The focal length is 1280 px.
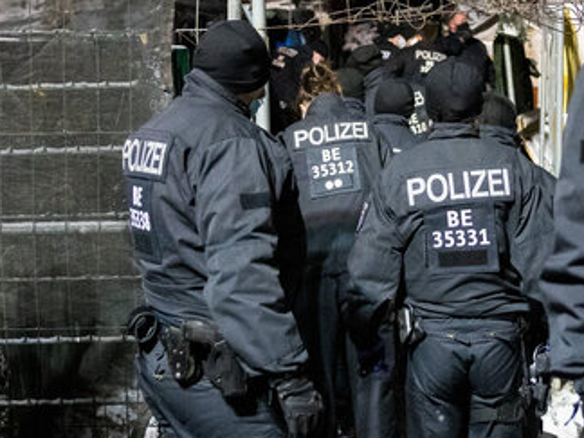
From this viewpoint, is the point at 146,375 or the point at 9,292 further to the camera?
the point at 9,292

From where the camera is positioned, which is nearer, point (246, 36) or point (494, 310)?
point (246, 36)

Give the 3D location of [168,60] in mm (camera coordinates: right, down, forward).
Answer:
(-504, -649, 5241)

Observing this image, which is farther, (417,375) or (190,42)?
(190,42)

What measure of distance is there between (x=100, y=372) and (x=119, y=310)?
268 mm

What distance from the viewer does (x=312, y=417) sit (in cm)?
398

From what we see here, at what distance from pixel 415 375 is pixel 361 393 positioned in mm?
1190

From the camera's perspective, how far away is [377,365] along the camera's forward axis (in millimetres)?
6412

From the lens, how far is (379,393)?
21.5 ft

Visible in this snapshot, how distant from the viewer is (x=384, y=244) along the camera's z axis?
5.44 m

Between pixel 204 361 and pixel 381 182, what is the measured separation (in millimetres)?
1666

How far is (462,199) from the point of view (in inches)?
206

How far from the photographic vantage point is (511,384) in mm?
5248

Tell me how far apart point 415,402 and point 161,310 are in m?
1.62

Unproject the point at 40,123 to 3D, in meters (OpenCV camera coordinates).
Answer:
(-1.03, -0.39, 5.30)

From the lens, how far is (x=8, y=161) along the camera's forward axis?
5308mm

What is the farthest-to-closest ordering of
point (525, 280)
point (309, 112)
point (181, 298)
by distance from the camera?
point (309, 112)
point (525, 280)
point (181, 298)

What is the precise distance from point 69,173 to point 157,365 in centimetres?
135

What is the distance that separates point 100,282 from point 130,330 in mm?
1074

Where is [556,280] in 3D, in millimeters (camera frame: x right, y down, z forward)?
(588, 137, 2829)

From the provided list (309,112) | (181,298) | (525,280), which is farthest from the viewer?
(309,112)

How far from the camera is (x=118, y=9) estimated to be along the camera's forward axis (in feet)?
17.3

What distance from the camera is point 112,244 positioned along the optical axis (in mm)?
5311
